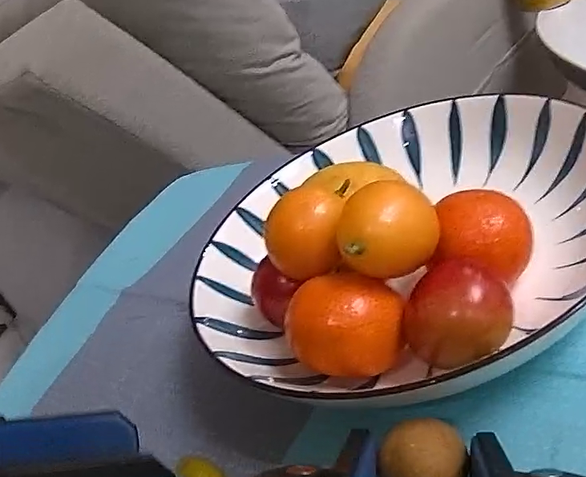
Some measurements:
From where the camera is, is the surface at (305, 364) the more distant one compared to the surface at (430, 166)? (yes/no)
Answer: no
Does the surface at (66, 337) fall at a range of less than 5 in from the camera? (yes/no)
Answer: no
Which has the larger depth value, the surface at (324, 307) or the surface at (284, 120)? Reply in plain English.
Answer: The surface at (284, 120) lies farther out.
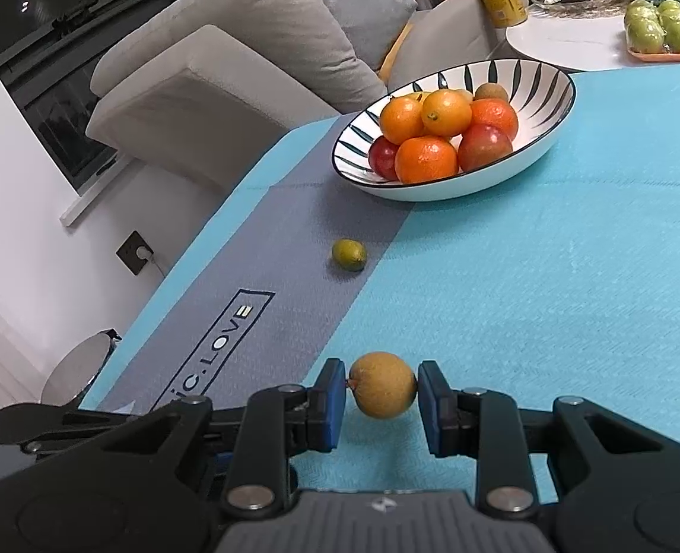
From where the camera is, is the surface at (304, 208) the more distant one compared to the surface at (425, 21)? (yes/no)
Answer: no
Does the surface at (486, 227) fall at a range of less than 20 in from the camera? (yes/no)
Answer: yes
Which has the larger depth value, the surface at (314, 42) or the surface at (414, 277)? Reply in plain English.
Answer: The surface at (314, 42) lies farther out.
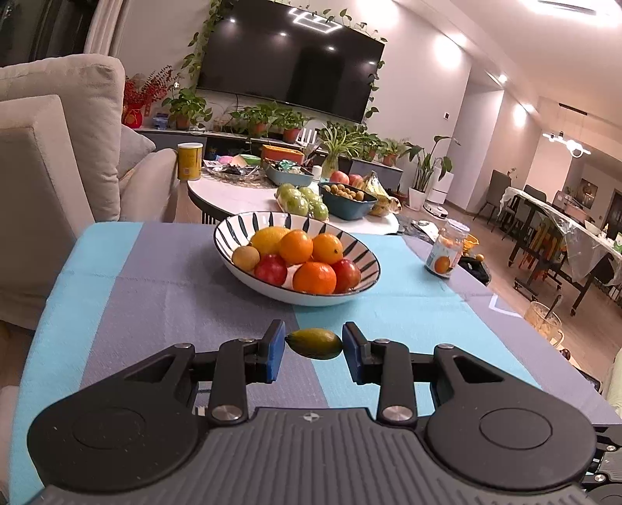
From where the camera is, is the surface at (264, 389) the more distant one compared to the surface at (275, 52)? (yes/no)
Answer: no
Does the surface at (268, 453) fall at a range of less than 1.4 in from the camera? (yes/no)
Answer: no
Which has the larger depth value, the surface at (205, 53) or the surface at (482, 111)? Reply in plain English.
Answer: The surface at (482, 111) lies farther out.
